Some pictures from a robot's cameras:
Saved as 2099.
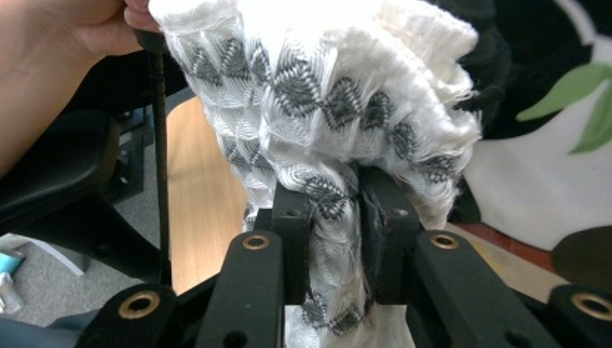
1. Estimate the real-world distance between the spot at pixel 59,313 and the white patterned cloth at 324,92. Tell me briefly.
About 55.0 inches.
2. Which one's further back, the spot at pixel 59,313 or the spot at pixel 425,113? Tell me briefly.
My answer is the spot at pixel 59,313.
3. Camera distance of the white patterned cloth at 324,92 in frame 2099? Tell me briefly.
Its depth is about 2.9 inches.
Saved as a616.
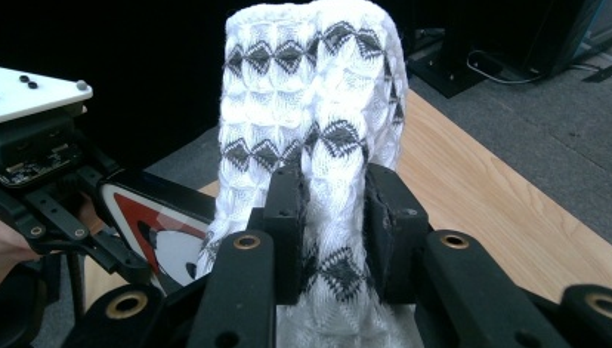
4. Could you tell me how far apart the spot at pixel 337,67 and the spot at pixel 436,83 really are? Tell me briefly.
Roughly 60.1 inches.
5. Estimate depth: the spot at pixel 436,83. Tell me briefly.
Somewhere near 57.2 inches.
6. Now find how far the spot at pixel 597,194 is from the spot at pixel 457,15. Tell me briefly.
About 33.0 inches, straight-line.
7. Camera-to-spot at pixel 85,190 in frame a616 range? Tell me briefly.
It's about 9.2 inches away.
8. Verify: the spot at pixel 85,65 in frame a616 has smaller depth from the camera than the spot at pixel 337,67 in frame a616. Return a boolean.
false
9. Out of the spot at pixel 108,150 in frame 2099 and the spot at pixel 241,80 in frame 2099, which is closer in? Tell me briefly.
Looks like the spot at pixel 241,80 in frame 2099.
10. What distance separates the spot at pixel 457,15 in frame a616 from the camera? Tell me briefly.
52.0 inches, roughly.
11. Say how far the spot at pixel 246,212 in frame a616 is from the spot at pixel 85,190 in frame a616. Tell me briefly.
Best guess: 7.5 inches.
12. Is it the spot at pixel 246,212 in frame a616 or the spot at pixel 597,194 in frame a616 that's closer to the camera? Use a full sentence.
The nearer one is the spot at pixel 246,212 in frame a616.
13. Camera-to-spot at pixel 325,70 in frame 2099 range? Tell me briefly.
Around 2.8 inches.
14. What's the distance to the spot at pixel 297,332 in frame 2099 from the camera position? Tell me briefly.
It's roughly 3.9 inches from the lens.
